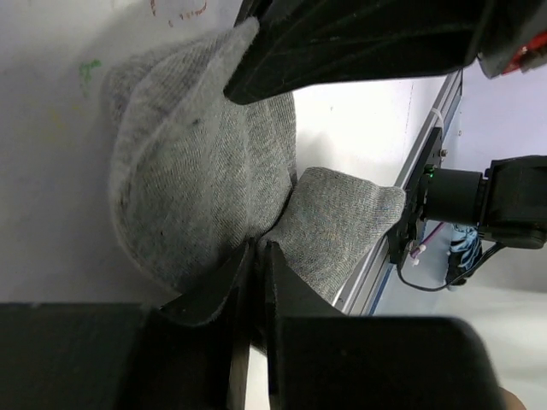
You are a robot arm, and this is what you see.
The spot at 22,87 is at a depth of 8 cm.
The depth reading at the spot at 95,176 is 9 cm.
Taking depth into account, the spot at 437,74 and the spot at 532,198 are 28 cm apart.
